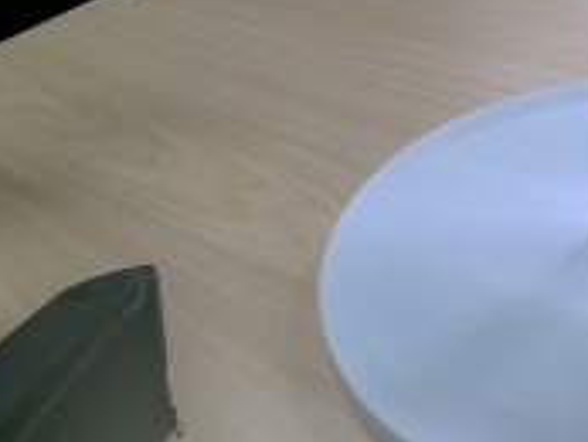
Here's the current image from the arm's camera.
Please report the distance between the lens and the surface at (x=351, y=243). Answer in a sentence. In camera coordinates, the surface at (x=351, y=243) has a depth of 26.2cm.
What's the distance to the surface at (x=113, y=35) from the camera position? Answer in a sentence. The surface at (x=113, y=35) has a depth from the camera of 55.3cm.
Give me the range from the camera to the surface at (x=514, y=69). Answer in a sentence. The surface at (x=514, y=69) appears at a camera distance of 36.0cm.
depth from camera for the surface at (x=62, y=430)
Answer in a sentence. The camera sees the surface at (x=62, y=430) at a depth of 7.4cm.
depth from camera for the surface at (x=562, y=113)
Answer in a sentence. The surface at (x=562, y=113) is at a depth of 29.5cm.
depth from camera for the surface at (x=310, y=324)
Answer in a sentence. The photo places the surface at (x=310, y=324) at a depth of 25.1cm.
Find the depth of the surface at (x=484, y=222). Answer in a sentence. The photo places the surface at (x=484, y=222) at a depth of 25.2cm.
